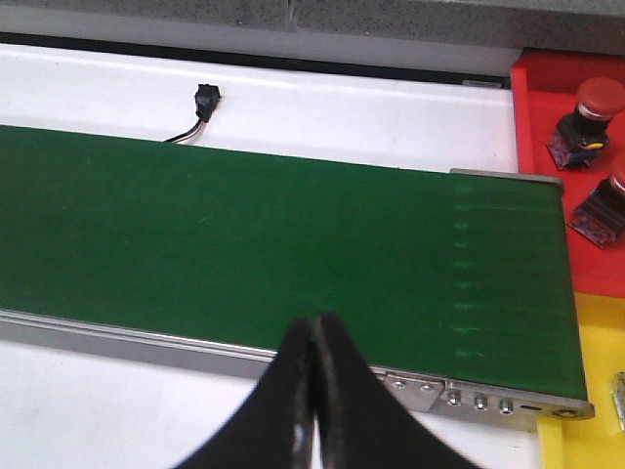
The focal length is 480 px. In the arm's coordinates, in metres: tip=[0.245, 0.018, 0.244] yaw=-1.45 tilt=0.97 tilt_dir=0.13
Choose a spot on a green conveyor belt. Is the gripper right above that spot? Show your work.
Green conveyor belt: pixel (202, 243)
Where the gripper would land: (330, 467)
Gap right in the picture: about -0.081 m
Gap up in the picture: about 0.135 m
Picture right, in the arm's axes = (cos(yaw), sin(yaw)) = (cos(-1.45), sin(-1.45)) = (0.121, -0.993)
Picture up, in the arm's axes = (-sin(yaw), cos(yaw)) = (0.993, 0.121)
Move = gap right * picture right + gap up * picture up = -0.081 * (0.121, -0.993) + 0.135 * (0.993, 0.121) = (0.124, 0.097) m
Goal = tip + move = (0.245, 0.018) + (0.124, 0.097) = (0.369, 0.115) m
Distance to move = sqrt(0.124^2 + 0.097^2) = 0.157 m
Lined up (within 0.02 m)? 0.157 >= 0.02, so no
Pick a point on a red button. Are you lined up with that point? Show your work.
Red button: pixel (602, 95)
Where the gripper would land: (330, 467)
Gap right in the picture: about 0.215 m
Gap up in the picture: about 0.248 m
Picture right, in the arm's axes = (cos(yaw), sin(yaw)) = (cos(-1.45), sin(-1.45)) = (0.121, -0.993)
Picture up, in the arm's axes = (-sin(yaw), cos(yaw)) = (0.993, 0.121)
Move = gap right * picture right + gap up * picture up = 0.215 * (0.121, -0.993) + 0.248 * (0.993, 0.121) = (0.272, -0.183) m
Goal = tip + move = (0.245, 0.018) + (0.272, -0.183) = (0.517, -0.165) m
Distance to move = sqrt(0.272^2 + (-0.183)^2) = 0.328 m
Lined up (within 0.02 m)? 0.328 >= 0.02, so no
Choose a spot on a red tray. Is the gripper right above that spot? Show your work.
Red tray: pixel (548, 78)
Where the gripper would land: (330, 467)
Gap right in the picture: about 0.220 m
Gap up in the picture: about 0.336 m
Picture right, in the arm's axes = (cos(yaw), sin(yaw)) = (cos(-1.45), sin(-1.45)) = (0.121, -0.993)
Picture up, in the arm's axes = (-sin(yaw), cos(yaw)) = (0.993, 0.121)
Move = gap right * picture right + gap up * picture up = 0.220 * (0.121, -0.993) + 0.336 * (0.993, 0.121) = (0.360, -0.178) m
Goal = tip + move = (0.245, 0.018) + (0.360, -0.178) = (0.605, -0.160) m
Distance to move = sqrt(0.360^2 + (-0.178)^2) = 0.402 m
Lined up (within 0.02 m)? 0.402 >= 0.02, so no
